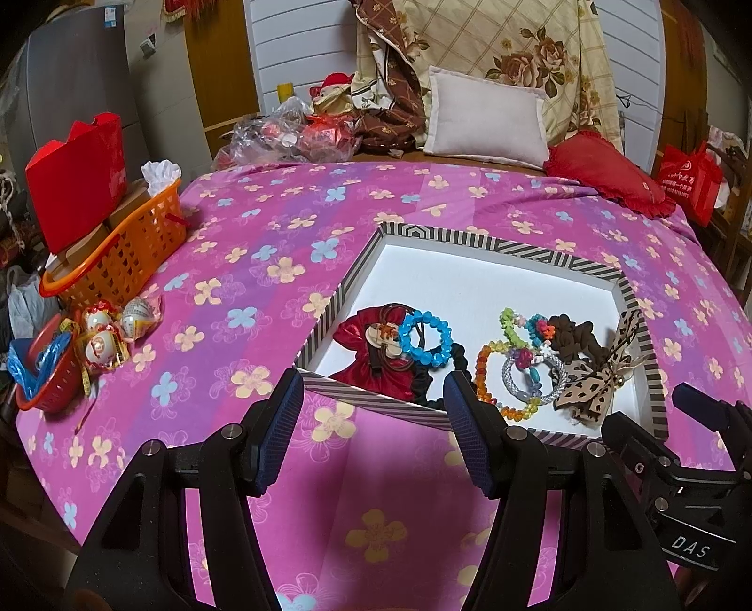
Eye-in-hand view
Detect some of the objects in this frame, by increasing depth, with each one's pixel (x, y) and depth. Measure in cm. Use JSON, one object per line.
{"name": "silver bracelet", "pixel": [552, 359], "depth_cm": 22.4}
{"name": "brown scrunchie", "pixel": [569, 339], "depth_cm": 22.5}
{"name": "blue bead bracelet", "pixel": [418, 354], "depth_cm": 23.1}
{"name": "striped white box", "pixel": [326, 323], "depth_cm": 25.9}
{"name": "white pillow", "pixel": [471, 117], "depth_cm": 72.3}

